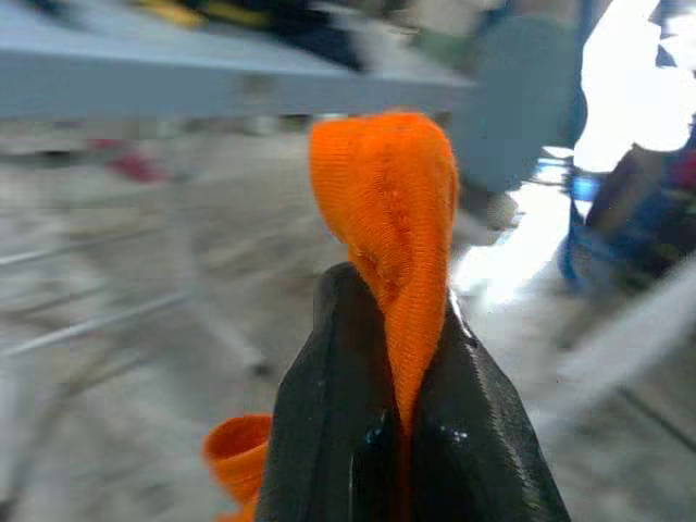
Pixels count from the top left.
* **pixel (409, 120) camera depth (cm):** 6
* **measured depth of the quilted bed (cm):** No quilted bed in view
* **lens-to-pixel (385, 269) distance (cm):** 7
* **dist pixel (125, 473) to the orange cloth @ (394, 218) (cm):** 92
